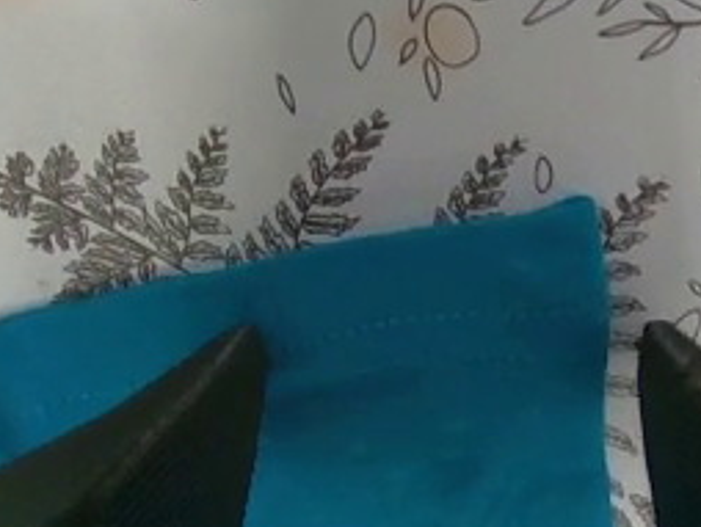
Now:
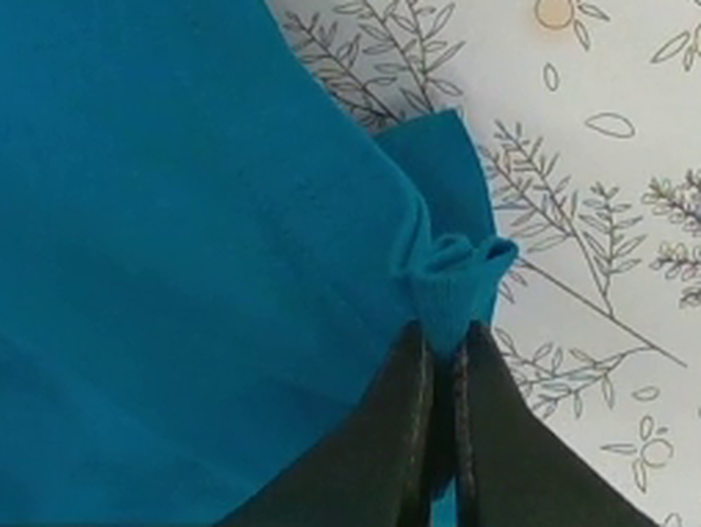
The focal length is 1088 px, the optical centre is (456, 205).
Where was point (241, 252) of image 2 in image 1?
out of view
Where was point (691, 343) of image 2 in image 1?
out of view
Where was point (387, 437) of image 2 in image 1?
on the gripper
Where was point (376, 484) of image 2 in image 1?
on the gripper
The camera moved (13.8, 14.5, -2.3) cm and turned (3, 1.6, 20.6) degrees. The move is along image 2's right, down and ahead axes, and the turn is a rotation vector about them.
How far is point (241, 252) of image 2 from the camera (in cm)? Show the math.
Match in image 1: out of view, so can't triangulate
Depth by eye ≈ 21.2 cm
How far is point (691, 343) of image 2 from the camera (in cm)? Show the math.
Match in image 1: out of view, so can't triangulate
Depth by eye ≈ 26.5 cm
